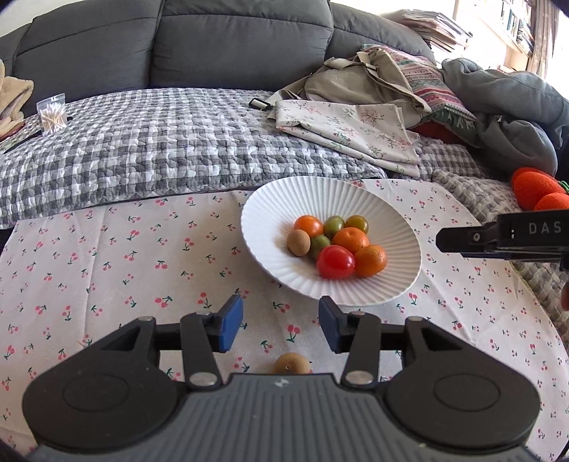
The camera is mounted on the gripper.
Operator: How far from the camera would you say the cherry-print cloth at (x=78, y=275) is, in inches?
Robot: 9.4
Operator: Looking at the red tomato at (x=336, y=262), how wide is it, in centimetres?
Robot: 3.8
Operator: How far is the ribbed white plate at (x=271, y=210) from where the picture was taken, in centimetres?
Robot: 32.5
